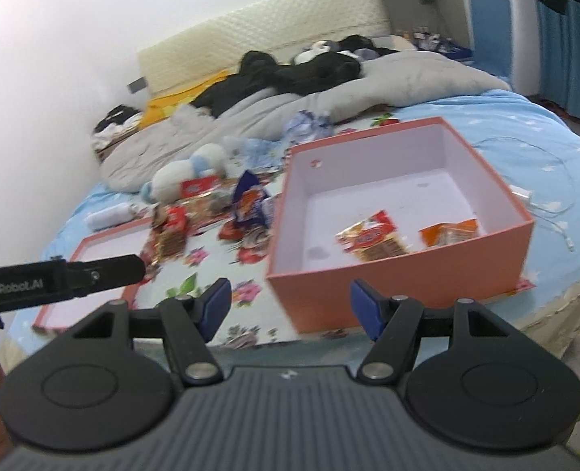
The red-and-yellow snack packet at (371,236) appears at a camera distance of 47.9 cm.
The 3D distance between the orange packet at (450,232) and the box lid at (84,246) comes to 92.8 cm.
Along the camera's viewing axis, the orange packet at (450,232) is 36.4 cm out.
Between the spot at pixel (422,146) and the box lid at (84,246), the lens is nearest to the spot at pixel (422,146).
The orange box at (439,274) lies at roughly 29.0 cm from the camera.
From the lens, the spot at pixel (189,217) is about 68.3 cm away.
